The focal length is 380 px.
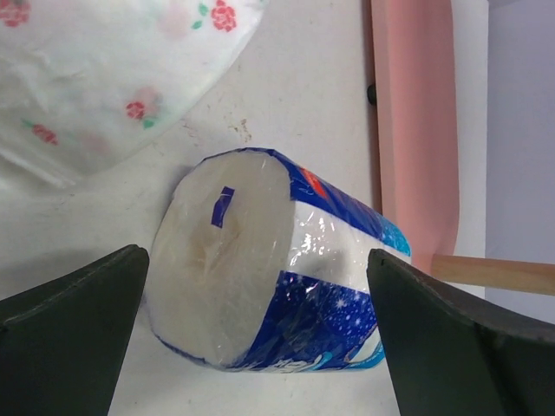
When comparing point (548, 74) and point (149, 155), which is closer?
point (149, 155)

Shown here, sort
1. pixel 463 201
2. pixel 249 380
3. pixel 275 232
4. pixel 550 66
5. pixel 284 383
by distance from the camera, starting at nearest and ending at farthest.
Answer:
pixel 275 232
pixel 249 380
pixel 284 383
pixel 463 201
pixel 550 66

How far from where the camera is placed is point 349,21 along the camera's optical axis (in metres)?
0.359

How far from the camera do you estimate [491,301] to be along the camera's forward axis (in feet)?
2.274

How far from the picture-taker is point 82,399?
0.324ft

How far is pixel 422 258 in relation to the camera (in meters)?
0.410

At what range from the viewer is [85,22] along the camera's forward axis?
95mm

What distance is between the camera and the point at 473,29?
24.92 inches

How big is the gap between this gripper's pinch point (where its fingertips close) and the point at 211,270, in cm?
2.7

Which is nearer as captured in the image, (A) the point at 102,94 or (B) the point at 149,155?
(A) the point at 102,94

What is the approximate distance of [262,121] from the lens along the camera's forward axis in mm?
274

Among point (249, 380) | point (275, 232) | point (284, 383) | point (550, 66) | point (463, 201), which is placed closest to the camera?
point (275, 232)

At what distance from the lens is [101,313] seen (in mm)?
109

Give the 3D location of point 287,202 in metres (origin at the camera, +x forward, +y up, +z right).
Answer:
(0.151, 0.002, 0.004)

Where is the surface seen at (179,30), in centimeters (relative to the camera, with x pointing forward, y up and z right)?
(10.6, 5.0, -2.8)

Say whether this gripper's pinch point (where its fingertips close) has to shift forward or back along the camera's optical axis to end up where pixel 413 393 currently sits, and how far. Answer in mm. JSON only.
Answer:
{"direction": "back", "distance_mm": 47}

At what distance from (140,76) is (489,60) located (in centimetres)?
80.7

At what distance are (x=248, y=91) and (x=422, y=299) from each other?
8.12 inches

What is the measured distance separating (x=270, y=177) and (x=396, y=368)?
0.286ft

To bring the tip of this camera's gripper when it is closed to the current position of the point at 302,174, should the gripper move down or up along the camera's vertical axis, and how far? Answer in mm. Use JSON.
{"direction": "up", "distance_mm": 33}

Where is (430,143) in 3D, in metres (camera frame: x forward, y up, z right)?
(0.424, 0.072, 0.171)

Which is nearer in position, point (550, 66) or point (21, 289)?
point (21, 289)

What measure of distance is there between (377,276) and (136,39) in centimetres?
10.8

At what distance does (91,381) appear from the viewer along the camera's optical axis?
103 mm

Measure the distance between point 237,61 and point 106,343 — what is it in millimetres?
204

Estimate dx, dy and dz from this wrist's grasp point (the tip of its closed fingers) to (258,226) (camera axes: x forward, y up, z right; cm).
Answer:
(0.7, 1.1, 0.1)

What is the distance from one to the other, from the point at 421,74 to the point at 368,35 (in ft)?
0.248
